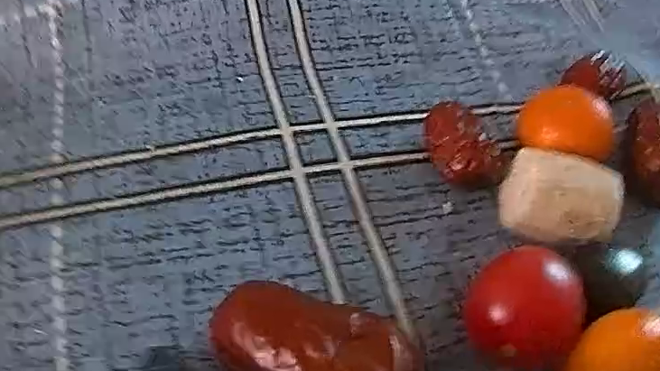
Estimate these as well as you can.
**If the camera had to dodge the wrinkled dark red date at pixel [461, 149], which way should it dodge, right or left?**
left

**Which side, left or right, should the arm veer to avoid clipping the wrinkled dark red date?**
left

